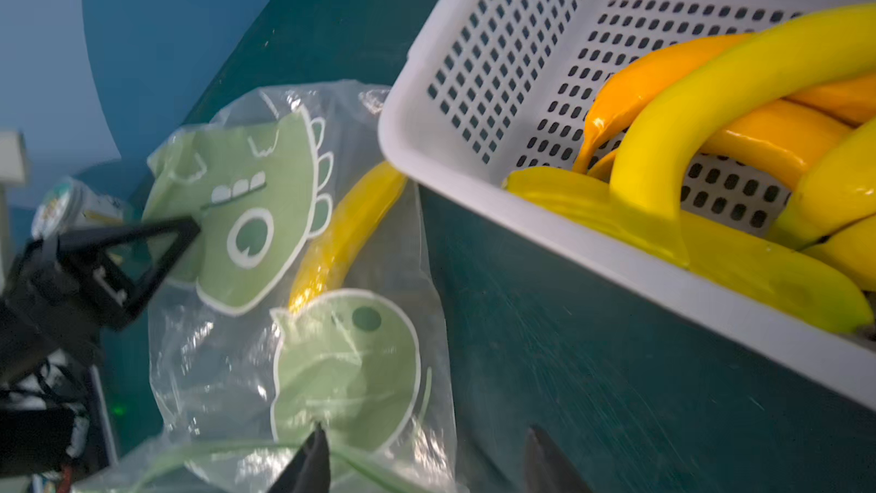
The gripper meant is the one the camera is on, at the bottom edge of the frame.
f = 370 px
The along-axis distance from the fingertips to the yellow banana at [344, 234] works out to 0.17 m.
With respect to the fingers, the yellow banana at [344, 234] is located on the left.
